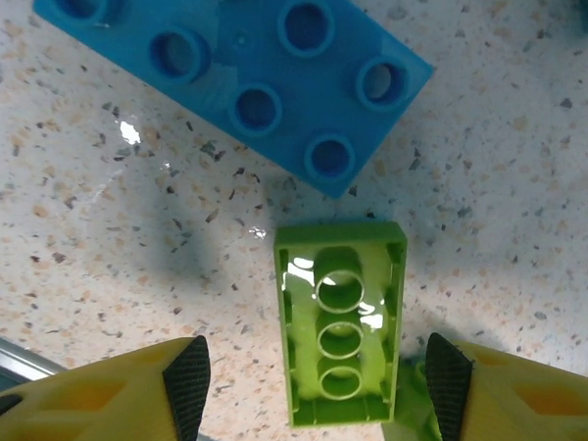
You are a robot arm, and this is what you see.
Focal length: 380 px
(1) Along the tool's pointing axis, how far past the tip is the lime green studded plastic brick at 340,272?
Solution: 1.1 centimetres.
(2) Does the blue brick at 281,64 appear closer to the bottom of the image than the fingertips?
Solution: No.
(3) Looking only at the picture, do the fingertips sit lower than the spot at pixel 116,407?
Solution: No.
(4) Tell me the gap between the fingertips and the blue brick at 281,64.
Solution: 6.7 centimetres.
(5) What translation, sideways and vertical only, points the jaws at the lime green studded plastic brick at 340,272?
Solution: Right: 0.5 centimetres, up: 1.7 centimetres.
